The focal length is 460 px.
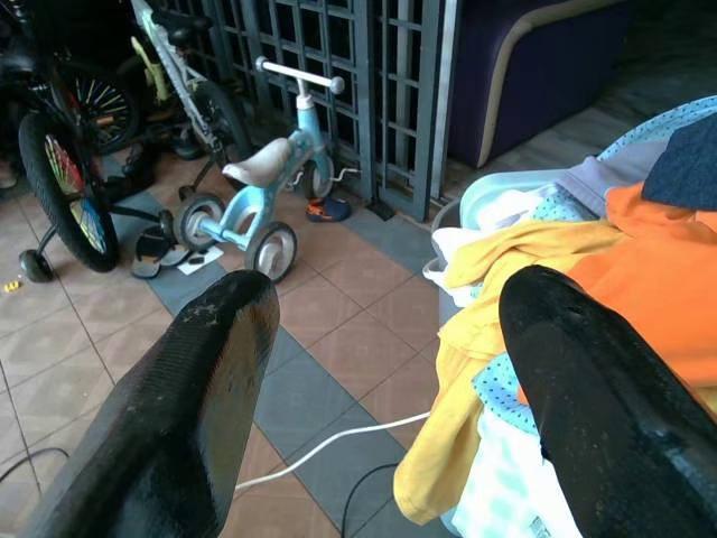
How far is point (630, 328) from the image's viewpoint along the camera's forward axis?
71 millimetres

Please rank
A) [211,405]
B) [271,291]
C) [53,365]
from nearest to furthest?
[211,405], [271,291], [53,365]

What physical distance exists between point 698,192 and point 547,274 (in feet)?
0.784

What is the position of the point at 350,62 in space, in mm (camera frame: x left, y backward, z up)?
(35, -1322, 595)

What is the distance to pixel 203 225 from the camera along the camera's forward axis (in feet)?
4.355

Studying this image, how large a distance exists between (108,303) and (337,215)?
0.698 m

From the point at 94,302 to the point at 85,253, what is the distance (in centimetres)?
15.8

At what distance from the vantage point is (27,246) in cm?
144.7

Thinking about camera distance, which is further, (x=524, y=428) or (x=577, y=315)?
(x=524, y=428)

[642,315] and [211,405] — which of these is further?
[642,315]

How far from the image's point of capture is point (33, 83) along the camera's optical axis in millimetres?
1272

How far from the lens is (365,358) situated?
107.6 cm

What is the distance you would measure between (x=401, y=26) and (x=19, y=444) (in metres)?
1.309

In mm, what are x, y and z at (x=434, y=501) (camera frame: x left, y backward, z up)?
(-62, -393, -202)

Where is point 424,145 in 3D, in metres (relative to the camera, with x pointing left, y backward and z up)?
(-0.171, -1.265, 0.339)

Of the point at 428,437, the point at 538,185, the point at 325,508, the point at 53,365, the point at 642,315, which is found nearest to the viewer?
the point at 642,315

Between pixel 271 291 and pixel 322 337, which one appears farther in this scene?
pixel 322 337

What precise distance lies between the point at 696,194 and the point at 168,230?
1.338 m

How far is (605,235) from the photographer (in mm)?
300

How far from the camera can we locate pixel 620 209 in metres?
0.303

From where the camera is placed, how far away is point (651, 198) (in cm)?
29.2

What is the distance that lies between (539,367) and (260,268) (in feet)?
3.755

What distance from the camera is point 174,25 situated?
1.383m
